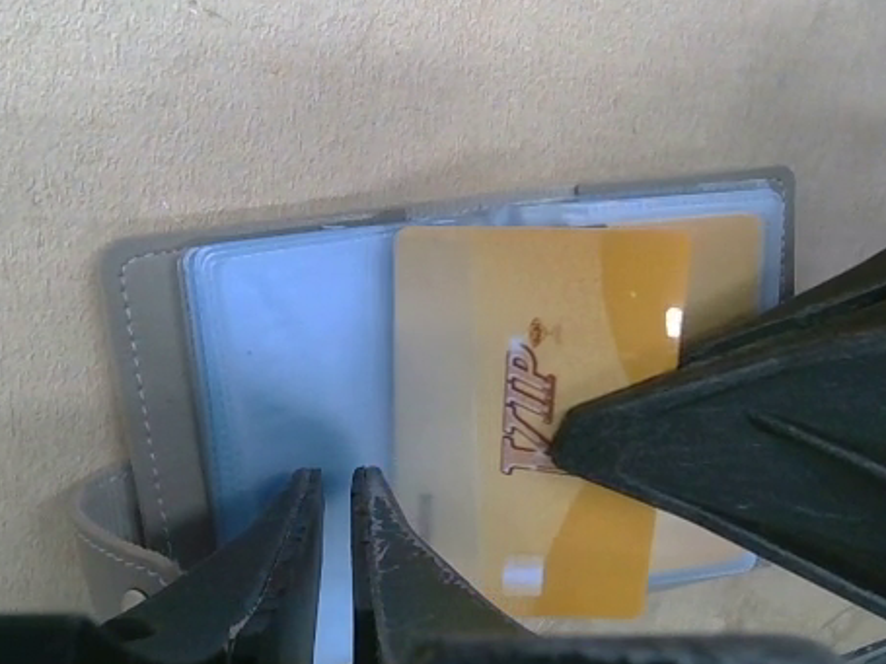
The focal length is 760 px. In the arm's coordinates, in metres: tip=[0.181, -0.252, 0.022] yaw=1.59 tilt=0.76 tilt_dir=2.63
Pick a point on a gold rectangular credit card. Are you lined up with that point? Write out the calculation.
Gold rectangular credit card: pixel (520, 322)
Spot straight below the gripper: (314, 466)
Gap right in the picture: about 0.036 m
Gap up in the picture: about 0.031 m
Picture right, in the arm's axes = (cos(yaw), sin(yaw)) = (cos(1.59), sin(1.59)) = (-0.019, 1.000)
Picture up, in the arm's axes = (-sin(yaw), cos(yaw)) = (-1.000, -0.019)
Move = gap right * picture right + gap up * picture up = 0.036 * (-0.019, 1.000) + 0.031 * (-1.000, -0.019) = (-0.032, 0.035) m
Target = tip + move = (0.181, -0.252) + (-0.032, 0.035) = (0.149, -0.217) m
Length of the move = sqrt((-0.032)^2 + 0.035^2) = 0.047 m
Lined up (within 0.02 m)? 0.047 >= 0.02, so no
